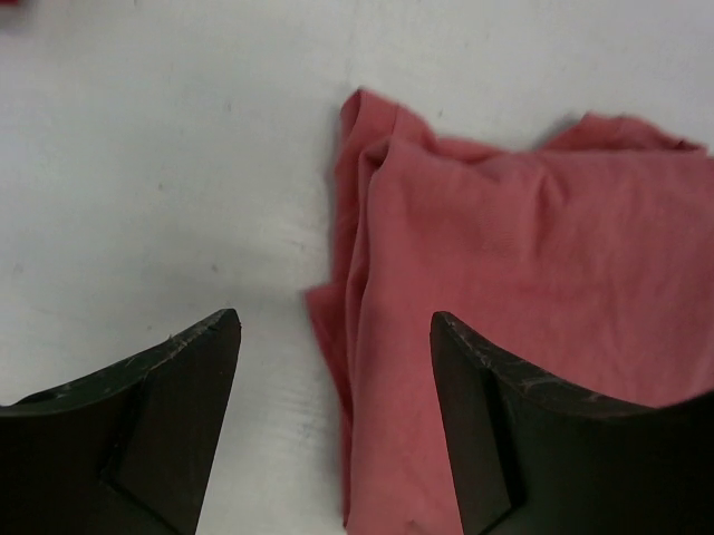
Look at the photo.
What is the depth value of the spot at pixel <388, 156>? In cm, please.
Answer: The camera is 17.6 cm from the spot at pixel <388, 156>.
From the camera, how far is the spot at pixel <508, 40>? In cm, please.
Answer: Approximately 24.3 cm.
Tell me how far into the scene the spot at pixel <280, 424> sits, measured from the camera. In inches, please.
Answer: Its depth is about 9.0 in.
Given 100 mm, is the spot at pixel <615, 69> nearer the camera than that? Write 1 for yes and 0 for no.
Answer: 0
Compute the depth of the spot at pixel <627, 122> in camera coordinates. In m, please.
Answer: The spot at pixel <627, 122> sits about 0.235 m away.
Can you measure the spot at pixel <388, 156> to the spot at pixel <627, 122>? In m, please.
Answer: approx 0.151 m
